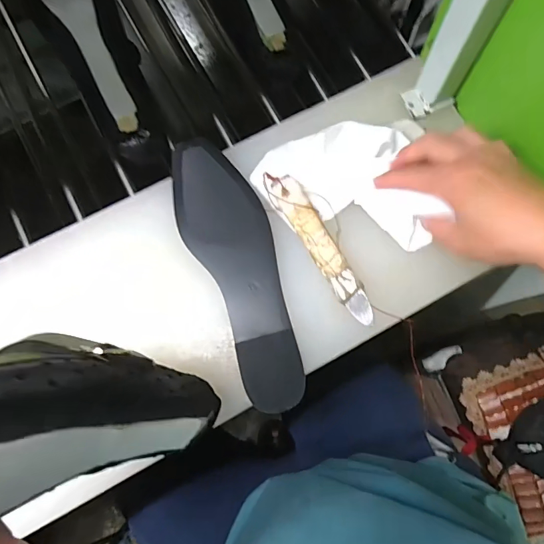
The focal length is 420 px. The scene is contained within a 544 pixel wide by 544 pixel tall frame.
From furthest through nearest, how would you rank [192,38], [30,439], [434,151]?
[192,38], [434,151], [30,439]

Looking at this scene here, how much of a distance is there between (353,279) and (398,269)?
2.18 inches

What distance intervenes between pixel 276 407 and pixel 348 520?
4.23 inches

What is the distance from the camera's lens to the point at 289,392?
37.5 cm

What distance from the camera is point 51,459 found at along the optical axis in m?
0.202

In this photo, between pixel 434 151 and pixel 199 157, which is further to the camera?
pixel 199 157

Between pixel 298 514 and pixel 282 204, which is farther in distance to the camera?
pixel 282 204

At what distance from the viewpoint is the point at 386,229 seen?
408mm

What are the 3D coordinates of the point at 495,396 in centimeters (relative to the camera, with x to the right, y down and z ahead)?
(32.5, 18.0, 58.3)

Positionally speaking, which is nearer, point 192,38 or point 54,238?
point 54,238

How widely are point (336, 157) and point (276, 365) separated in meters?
0.213

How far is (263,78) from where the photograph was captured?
51.0 centimetres

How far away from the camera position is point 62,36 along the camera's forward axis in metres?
0.467

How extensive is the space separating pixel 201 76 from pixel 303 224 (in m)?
0.519

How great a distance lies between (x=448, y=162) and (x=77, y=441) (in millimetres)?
325

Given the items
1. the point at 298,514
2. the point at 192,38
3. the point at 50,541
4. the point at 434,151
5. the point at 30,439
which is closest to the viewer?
the point at 30,439

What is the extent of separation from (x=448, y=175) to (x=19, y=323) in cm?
42.0

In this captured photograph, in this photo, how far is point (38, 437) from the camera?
0.607 feet

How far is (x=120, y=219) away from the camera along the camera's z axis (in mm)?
426

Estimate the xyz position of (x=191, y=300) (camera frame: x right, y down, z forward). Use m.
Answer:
(-0.076, 0.027, 0.404)

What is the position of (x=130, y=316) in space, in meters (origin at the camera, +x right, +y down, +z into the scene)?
(-0.139, 0.045, 0.424)

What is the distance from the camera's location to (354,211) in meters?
0.415

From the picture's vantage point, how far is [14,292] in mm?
423
